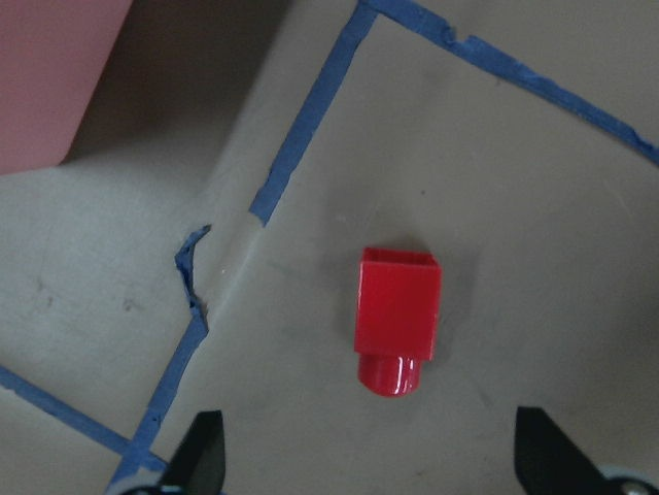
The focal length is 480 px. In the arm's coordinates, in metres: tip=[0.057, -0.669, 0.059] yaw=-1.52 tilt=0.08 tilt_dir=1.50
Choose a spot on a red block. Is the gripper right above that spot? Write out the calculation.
Red block: at (399, 281)
Where the gripper would land: (367, 381)
Error right in the picture ≈ 0.013 m
Error up in the picture ≈ 0.042 m
Picture right, in the arm's axes = (cos(yaw), sin(yaw)) = (cos(-1.52), sin(-1.52)) = (0.051, -0.999)
Picture up, in the arm's axes = (-sin(yaw), cos(yaw)) = (0.999, 0.051)
Move = error right · picture right + error up · picture up = 0.013 · (0.051, -0.999) + 0.042 · (0.999, 0.051) = (0.043, -0.011) m
Target = tip + move = (0.057, -0.669) + (0.043, -0.011) = (0.100, -0.680) m
Length of the move = √(0.043² + (-0.011)²) = 0.044 m
Lined up (within 0.02 m)? 0.044 ≥ 0.02, so no
